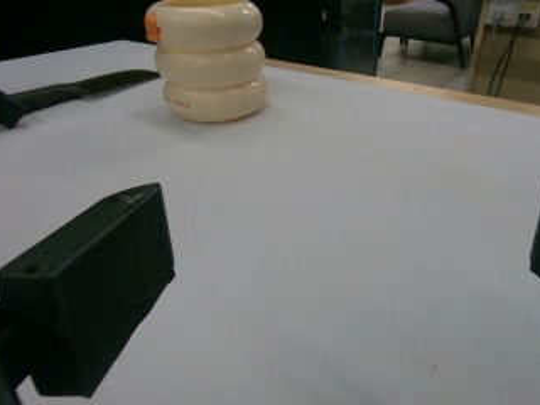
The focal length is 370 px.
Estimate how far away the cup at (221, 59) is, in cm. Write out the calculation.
Physical span ≈ 9.7 cm
Opposite edges: (156, 63), (264, 57)
Apparent span = √((264 - 156)² + (63 - 57)²) = 108 px
Depth = focal length · physical span / apparent span = 370 · 9.7 / 108 = 33.2 cm
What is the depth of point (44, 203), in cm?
24.2
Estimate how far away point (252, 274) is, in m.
0.189
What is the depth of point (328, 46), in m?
1.638
